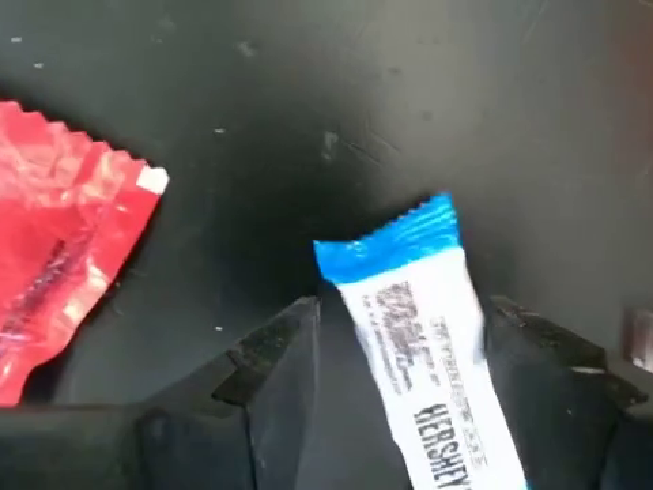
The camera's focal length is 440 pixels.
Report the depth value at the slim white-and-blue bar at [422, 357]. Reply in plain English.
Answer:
The estimated depth of the slim white-and-blue bar at [422, 357] from the camera is 10.3 cm.
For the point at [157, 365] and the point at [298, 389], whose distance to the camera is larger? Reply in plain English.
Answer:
As for the point at [157, 365] and the point at [298, 389], the farther away is the point at [157, 365].
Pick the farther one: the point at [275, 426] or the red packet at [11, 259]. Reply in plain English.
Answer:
Comparing the point at [275, 426] with the red packet at [11, 259], the object at greater depth is the red packet at [11, 259].
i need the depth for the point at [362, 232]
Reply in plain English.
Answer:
Measured from the camera, the point at [362, 232] is 10.6 cm away.
